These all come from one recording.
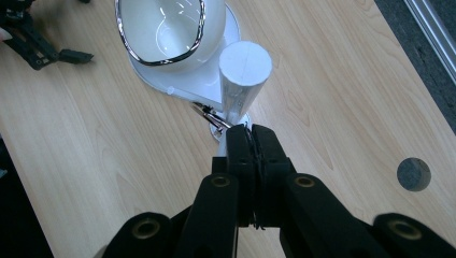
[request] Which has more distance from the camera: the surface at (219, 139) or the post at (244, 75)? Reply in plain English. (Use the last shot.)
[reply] Of the post at (244, 75) and the surface at (219, 139), the more remote from the camera is the surface at (219, 139).
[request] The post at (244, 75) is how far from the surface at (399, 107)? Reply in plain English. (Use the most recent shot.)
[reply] The surface at (399, 107) and the post at (244, 75) are 36.5cm apart.
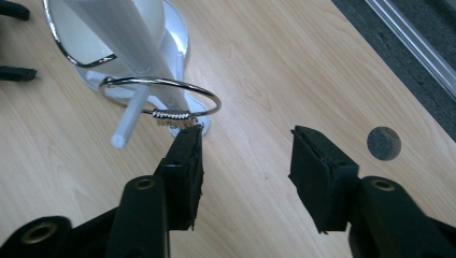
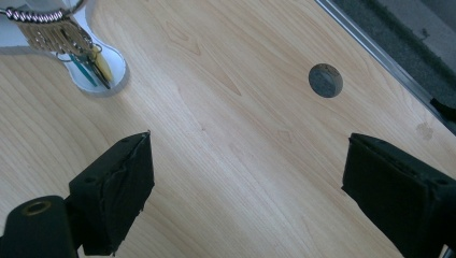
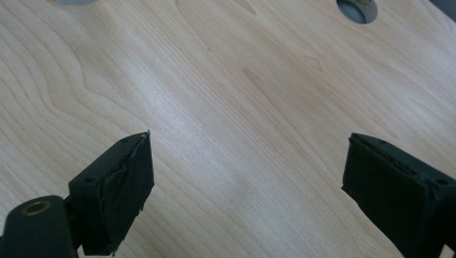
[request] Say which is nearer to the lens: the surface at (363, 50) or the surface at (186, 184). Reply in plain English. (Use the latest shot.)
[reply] From the camera's viewpoint, the closer of the surface at (363, 50) and the surface at (186, 184) is the surface at (186, 184).
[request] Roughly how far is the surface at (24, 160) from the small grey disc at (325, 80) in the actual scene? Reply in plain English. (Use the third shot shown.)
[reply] A straight line from the surface at (24, 160) to the small grey disc at (325, 80) would be 36.1cm long.
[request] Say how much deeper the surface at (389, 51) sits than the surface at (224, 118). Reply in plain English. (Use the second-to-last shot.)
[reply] How much farther the surface at (389, 51) is than the surface at (224, 118) from the camera: 84.4cm.
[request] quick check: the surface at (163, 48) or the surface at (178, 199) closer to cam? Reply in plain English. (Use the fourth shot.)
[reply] Looking at the surface at (163, 48) and the surface at (178, 199), what sits nearer the lens is the surface at (178, 199).
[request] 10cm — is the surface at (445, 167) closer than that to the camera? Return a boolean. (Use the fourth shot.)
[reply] false
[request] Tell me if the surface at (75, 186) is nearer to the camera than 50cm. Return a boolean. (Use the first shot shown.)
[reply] true
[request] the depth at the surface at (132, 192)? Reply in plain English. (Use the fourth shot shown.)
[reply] The picture puts the surface at (132, 192) at a depth of 7.8cm.
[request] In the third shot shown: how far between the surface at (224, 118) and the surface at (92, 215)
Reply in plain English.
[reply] The estimated distance from the surface at (92, 215) to the surface at (224, 118) is 22.5cm.
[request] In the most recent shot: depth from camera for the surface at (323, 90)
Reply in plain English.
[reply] Seen from the camera, the surface at (323, 90) lies at a depth of 21.7cm.
